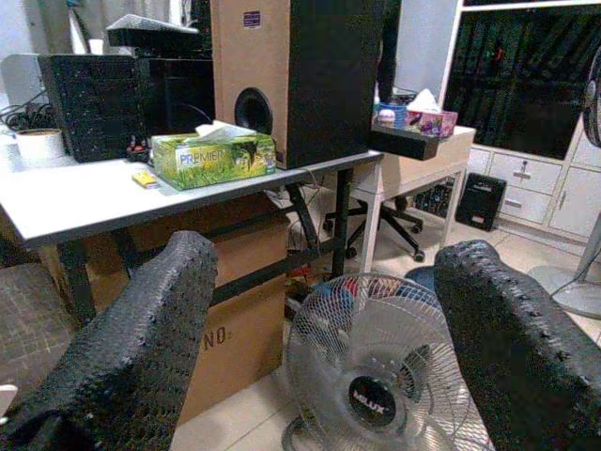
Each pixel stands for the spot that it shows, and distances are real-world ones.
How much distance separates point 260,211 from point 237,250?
12.8cm

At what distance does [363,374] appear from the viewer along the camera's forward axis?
75.7 centimetres

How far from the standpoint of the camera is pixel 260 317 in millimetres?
1078

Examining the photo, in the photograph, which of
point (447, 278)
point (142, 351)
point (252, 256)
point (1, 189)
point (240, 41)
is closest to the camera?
point (142, 351)

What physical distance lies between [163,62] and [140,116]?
0.535 feet

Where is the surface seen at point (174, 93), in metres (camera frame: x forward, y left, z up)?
(0.892, 0.295, 0.294)

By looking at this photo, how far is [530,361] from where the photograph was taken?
0.208ft

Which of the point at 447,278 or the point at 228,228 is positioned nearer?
the point at 447,278

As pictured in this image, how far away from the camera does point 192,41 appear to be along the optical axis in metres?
1.026

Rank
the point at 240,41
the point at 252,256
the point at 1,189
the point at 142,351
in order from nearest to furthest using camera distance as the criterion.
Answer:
the point at 142,351
the point at 1,189
the point at 240,41
the point at 252,256

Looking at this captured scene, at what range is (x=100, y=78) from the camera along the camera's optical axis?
731 millimetres

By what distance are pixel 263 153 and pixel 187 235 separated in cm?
61.8

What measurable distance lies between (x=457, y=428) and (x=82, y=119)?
0.927m

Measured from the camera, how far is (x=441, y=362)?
2.395 feet

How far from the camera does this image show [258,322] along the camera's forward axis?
3.555 feet

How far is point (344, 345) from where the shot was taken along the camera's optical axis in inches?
31.46

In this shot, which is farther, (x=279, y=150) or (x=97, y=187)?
(x=279, y=150)

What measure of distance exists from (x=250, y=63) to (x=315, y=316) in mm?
558

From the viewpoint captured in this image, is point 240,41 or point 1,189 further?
point 240,41

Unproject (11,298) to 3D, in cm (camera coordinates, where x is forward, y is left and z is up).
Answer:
(80.8, 61.6, -17.2)

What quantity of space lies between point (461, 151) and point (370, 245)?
53.7cm

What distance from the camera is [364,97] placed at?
0.862 meters

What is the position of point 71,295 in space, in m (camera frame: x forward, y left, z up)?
(0.577, 0.348, -0.119)
